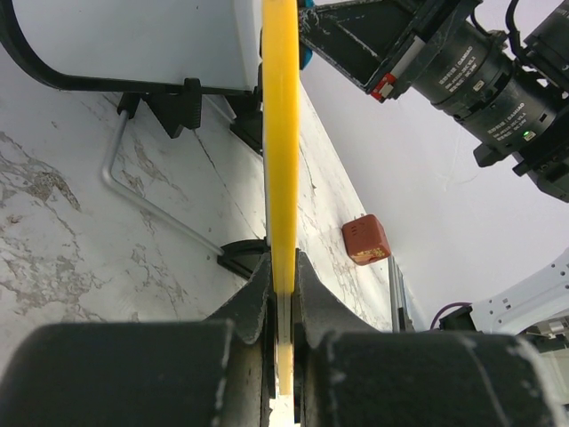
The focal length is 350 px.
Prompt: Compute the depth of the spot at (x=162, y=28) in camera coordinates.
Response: 18.9 cm.

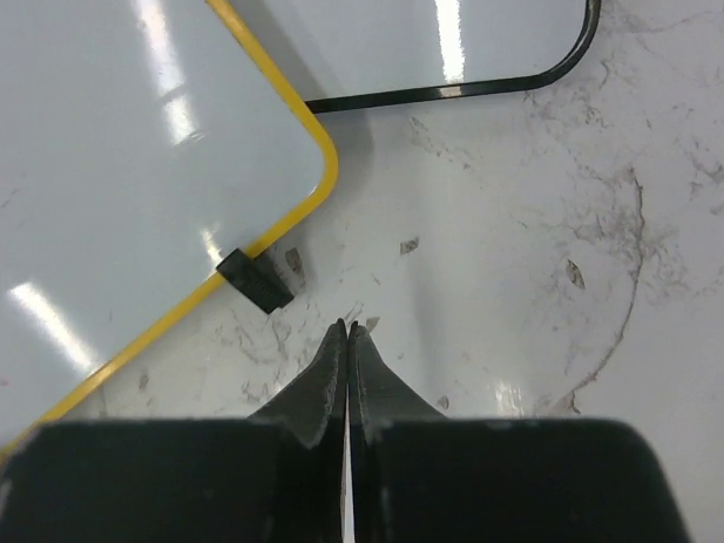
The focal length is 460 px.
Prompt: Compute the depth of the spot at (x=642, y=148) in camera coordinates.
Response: 20.4 cm.

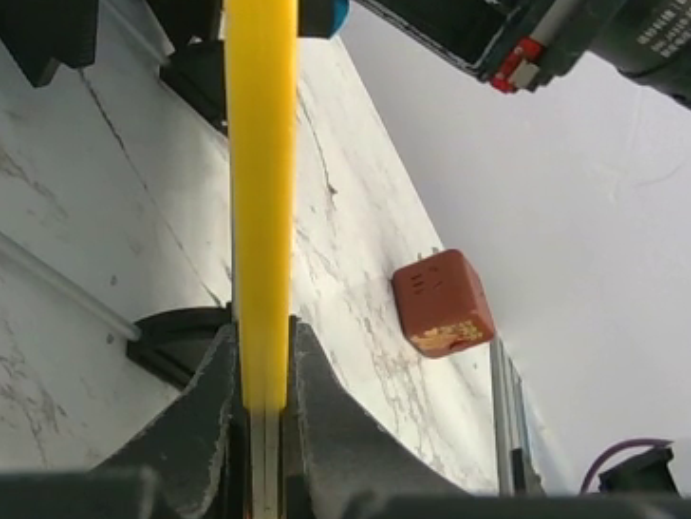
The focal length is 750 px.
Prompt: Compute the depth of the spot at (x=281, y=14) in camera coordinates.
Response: 6.8 cm.

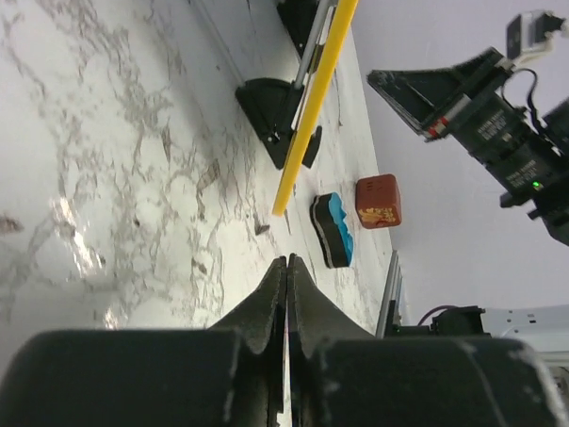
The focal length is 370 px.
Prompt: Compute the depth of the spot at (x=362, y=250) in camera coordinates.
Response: 52.9 cm.

